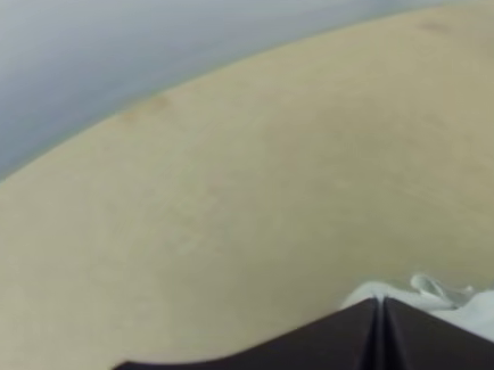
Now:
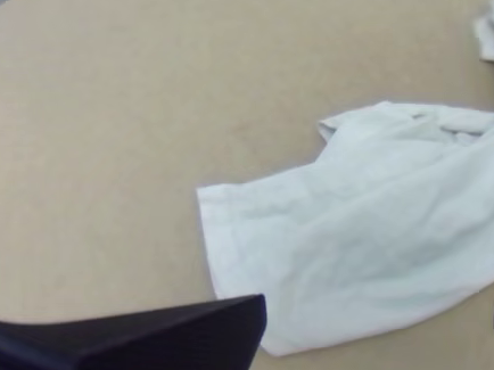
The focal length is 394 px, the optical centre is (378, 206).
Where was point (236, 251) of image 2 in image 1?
out of view
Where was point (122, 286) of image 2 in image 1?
out of view
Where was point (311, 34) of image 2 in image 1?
out of view
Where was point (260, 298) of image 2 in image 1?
on the gripper
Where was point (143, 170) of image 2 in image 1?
out of view
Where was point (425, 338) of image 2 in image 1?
out of view
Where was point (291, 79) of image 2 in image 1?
out of view
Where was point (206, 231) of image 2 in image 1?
out of view
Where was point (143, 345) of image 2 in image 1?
on the gripper
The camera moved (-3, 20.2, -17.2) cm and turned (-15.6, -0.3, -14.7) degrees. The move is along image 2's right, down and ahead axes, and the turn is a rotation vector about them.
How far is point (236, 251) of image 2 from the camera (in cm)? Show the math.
In image 1: out of view, so can't triangulate
Depth ≈ 25.2 cm
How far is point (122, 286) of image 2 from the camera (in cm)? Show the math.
In image 1: out of view, so can't triangulate
Depth ≈ 22.2 cm
